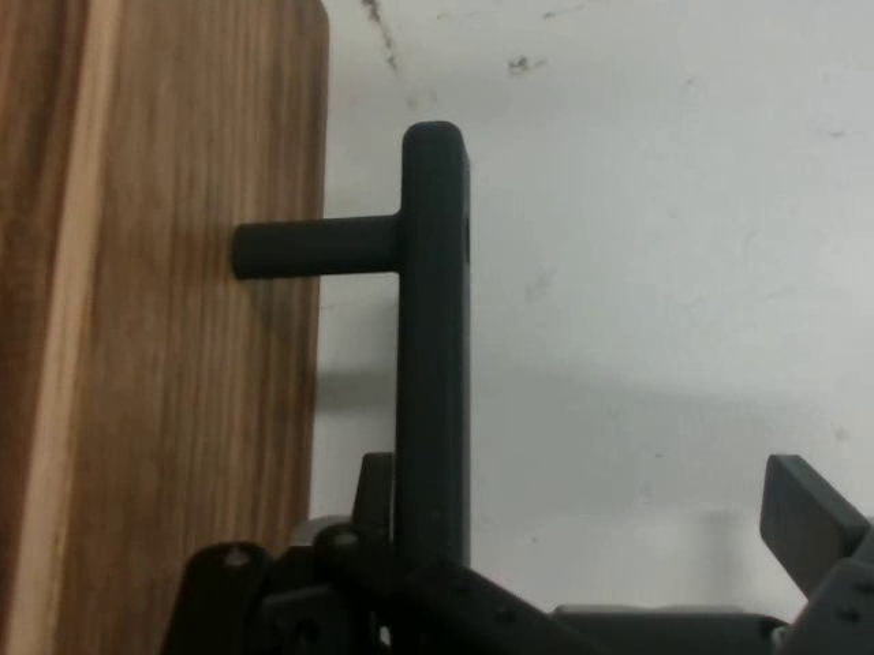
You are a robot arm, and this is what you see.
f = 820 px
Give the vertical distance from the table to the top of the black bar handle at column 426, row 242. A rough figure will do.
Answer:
about 7cm
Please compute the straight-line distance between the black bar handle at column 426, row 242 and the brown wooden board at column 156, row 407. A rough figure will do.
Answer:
about 7cm
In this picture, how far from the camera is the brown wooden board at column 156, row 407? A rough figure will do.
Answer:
about 16cm
